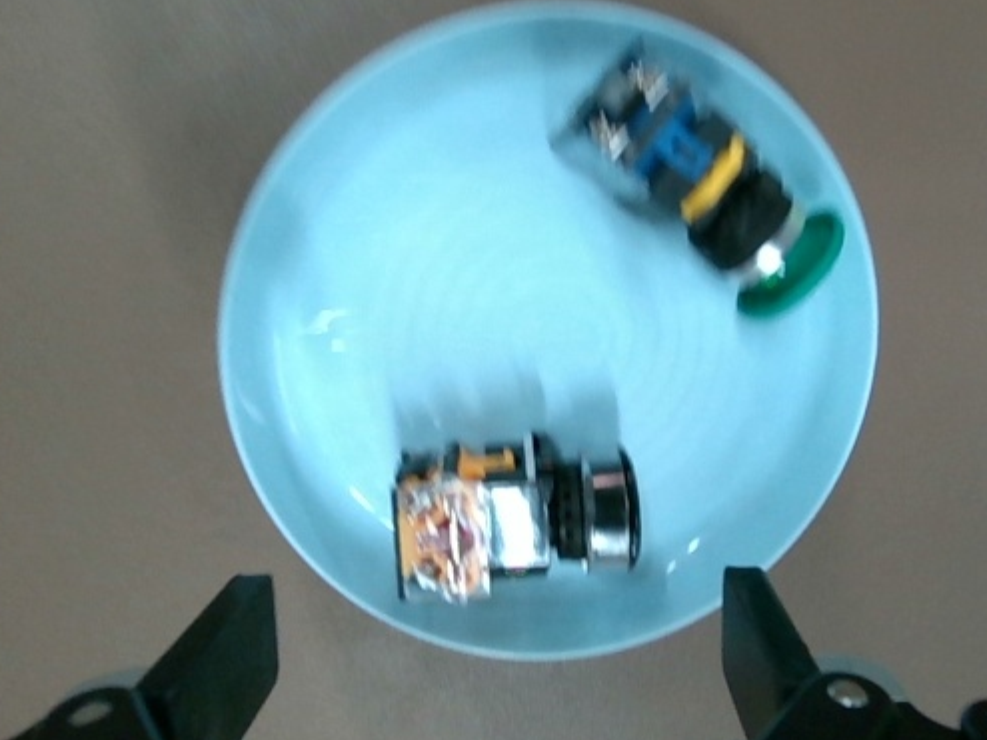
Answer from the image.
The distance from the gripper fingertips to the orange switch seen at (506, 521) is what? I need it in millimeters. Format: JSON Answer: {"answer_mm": 45}
